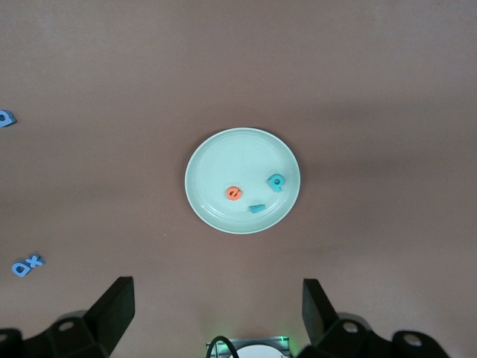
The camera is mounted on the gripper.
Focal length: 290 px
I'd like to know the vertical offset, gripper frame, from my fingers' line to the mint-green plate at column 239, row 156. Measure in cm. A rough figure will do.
Up by 6 cm
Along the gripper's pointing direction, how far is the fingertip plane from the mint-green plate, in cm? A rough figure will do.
35 cm
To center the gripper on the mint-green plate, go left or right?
Right
